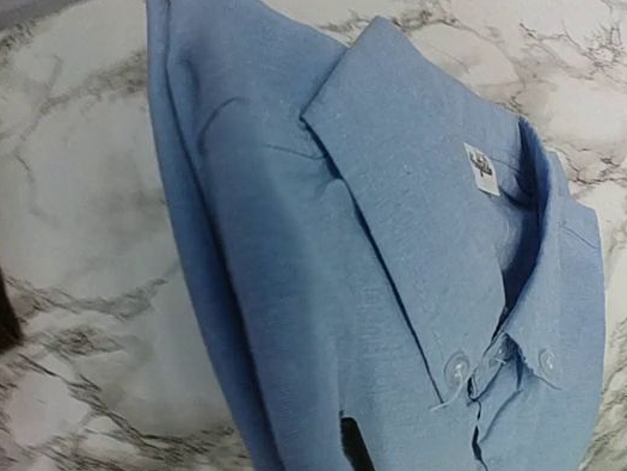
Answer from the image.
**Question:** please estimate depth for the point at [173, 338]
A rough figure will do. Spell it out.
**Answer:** nineteen centimetres

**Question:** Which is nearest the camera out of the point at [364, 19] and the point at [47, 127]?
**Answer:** the point at [47, 127]

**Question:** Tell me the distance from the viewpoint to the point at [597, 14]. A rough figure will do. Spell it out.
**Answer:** twenty-eight centimetres

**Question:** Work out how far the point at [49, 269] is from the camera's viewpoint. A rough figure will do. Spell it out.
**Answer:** eighteen centimetres

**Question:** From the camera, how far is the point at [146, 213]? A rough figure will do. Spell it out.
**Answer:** twenty centimetres

